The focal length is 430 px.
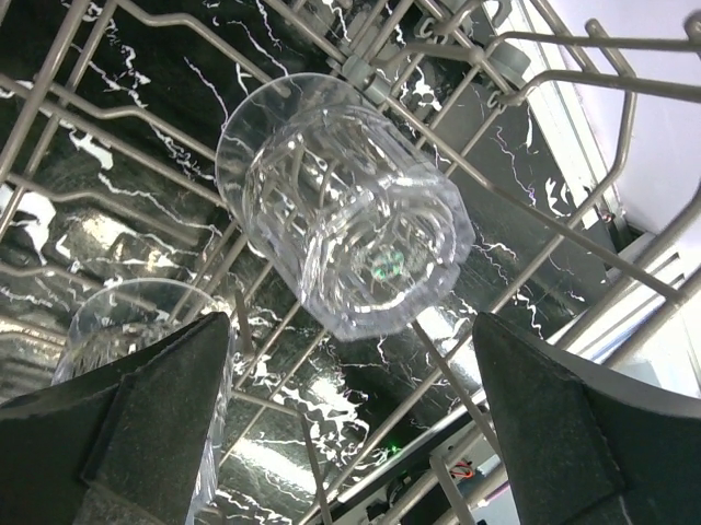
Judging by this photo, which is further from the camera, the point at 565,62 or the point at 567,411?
the point at 565,62

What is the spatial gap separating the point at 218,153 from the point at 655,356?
1.518ft

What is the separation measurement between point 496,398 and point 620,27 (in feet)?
0.808

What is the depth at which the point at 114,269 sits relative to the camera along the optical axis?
0.249 meters

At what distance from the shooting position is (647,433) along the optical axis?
0.062 m

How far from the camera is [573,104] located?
300mm

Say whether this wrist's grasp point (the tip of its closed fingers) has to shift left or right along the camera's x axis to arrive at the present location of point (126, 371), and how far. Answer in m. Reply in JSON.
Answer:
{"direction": "left", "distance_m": 0.048}

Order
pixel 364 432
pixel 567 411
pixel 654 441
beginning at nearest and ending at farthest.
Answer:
pixel 654 441, pixel 567 411, pixel 364 432

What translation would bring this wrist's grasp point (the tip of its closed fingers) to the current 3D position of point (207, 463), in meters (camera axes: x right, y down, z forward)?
(-0.056, 0.057, 0.017)

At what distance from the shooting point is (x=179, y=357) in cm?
10.9

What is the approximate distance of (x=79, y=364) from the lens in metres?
0.175

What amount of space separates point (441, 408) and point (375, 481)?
0.333 feet

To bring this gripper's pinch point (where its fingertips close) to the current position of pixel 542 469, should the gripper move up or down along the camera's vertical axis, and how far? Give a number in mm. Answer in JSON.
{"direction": "down", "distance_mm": 27}

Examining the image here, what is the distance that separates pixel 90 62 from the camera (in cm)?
20.0

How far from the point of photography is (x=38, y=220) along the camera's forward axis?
0.226 metres

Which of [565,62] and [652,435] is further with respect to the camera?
[565,62]

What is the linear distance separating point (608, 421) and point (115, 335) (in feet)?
0.621

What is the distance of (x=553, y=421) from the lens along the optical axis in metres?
0.091

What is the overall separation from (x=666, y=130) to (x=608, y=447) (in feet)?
0.944

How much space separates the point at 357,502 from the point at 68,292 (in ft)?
1.037

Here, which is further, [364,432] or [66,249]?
[364,432]

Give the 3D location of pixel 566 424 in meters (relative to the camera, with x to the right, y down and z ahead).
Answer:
(0.043, 0.032, 0.086)

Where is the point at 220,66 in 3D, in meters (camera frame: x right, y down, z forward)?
(-0.068, -0.102, 0.215)

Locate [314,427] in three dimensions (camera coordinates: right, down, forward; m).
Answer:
(-0.033, 0.133, 0.356)

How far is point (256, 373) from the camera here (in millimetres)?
313

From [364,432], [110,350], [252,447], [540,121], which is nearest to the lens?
[110,350]

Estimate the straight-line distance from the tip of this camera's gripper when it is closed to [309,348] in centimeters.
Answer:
17.3
